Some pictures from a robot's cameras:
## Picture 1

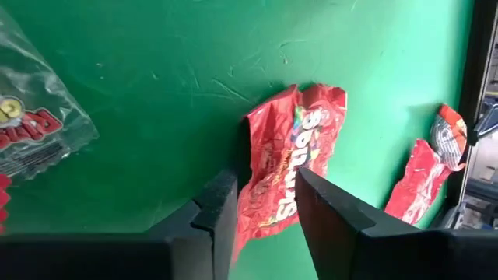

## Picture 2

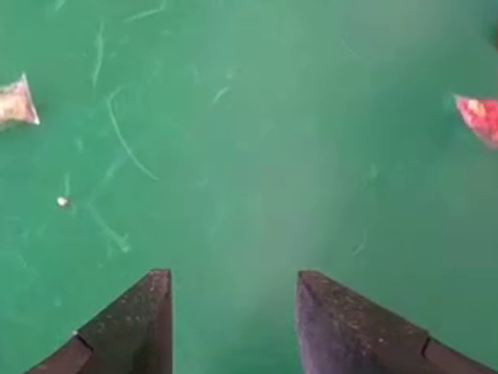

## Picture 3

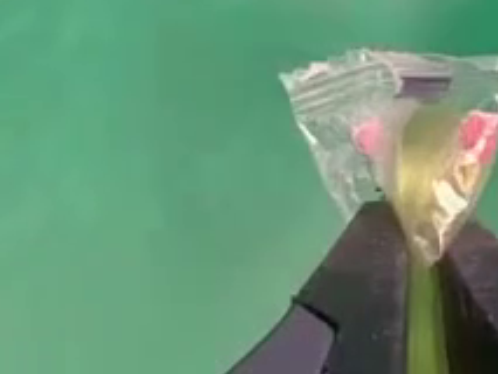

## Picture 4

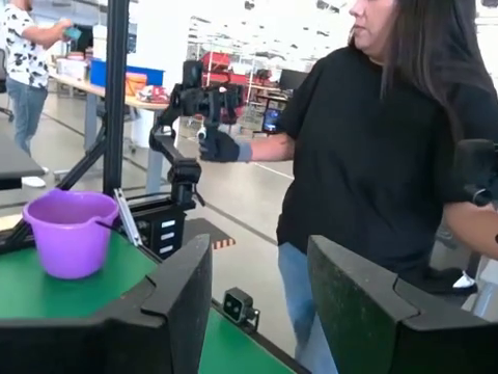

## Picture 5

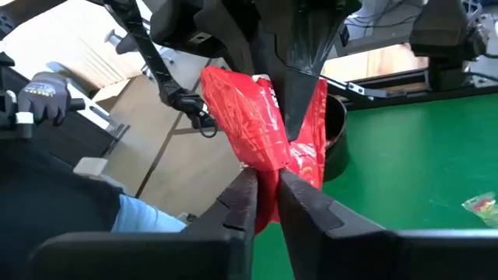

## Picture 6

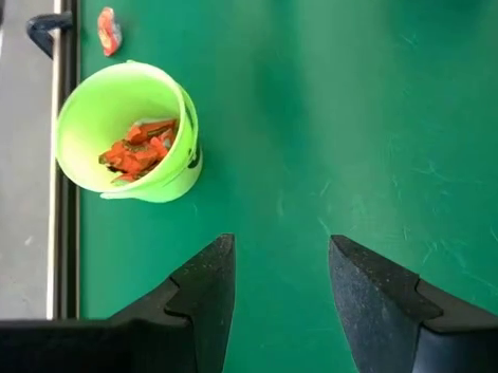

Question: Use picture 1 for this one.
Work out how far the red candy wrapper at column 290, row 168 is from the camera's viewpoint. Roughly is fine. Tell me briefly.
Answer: Depth: 4 inches.

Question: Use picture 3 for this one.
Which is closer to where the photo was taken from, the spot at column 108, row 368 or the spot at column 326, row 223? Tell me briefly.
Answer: Looks like the spot at column 326, row 223.

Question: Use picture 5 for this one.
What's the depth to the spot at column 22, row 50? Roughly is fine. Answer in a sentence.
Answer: I'd estimate 136 inches.

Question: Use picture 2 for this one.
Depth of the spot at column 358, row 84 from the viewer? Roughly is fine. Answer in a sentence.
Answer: The depth is 15 inches.

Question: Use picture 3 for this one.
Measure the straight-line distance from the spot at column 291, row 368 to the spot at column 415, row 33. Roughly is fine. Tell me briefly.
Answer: ~4 inches

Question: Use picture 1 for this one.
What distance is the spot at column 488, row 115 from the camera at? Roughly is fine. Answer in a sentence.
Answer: It's about 12 inches away.

